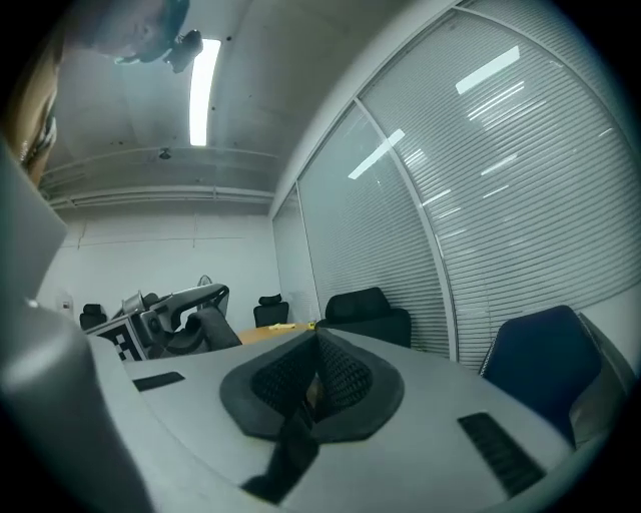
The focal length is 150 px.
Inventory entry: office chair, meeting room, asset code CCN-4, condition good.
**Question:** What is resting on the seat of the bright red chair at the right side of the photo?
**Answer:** The chair at the right side is dark blue, not red, and nothing can be seen resting on it.

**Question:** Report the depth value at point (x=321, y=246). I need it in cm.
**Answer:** 133 cm.

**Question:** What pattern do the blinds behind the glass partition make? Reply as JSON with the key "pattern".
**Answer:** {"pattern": "horizontal stripes"}

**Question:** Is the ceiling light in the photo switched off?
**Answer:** No, it is lit.

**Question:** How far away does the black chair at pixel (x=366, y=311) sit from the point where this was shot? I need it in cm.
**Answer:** 75 cm.

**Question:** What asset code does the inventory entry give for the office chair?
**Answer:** The office chair's asset code is CCN-4.

